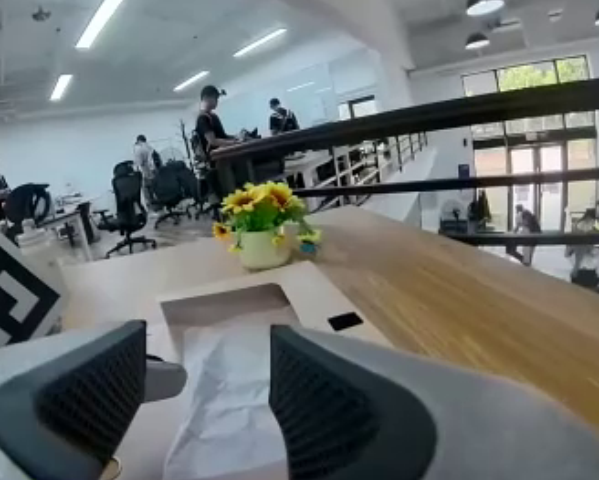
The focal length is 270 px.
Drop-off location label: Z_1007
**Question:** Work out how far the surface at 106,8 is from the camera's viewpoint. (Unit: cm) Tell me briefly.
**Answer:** The depth is 170 cm.

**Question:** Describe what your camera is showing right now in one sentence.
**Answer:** A gripper is held over a crumpled pale sheet and a shallow box on a wooden surface, with a small pot of yellow flowers beyond it and people and chairs in a bright office behind.

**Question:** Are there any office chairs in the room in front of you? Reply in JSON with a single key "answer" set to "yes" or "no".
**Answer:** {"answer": "yes"}

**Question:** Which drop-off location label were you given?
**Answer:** Z_1007

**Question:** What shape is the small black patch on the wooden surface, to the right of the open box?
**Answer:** Roughly rectangular

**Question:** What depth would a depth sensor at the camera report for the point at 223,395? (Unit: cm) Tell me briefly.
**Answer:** Approximately 26 cm.

